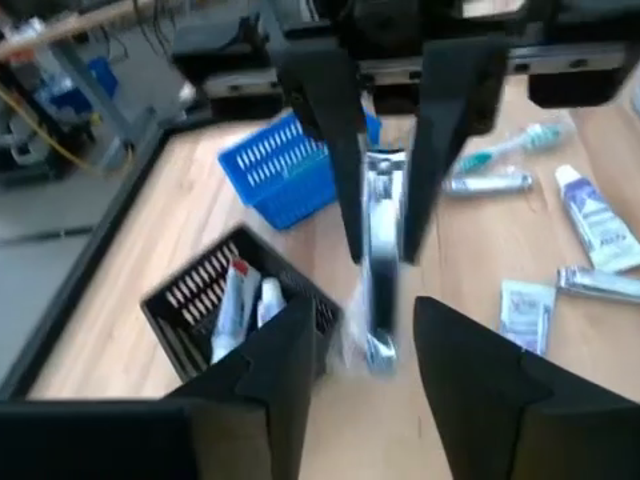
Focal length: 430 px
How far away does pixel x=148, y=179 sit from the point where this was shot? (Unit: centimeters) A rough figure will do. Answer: I'd say 61 cm.
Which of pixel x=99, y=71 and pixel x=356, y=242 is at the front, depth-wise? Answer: Should be pixel x=356, y=242.
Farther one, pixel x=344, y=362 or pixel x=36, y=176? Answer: Pixel x=36, y=176 is deeper.
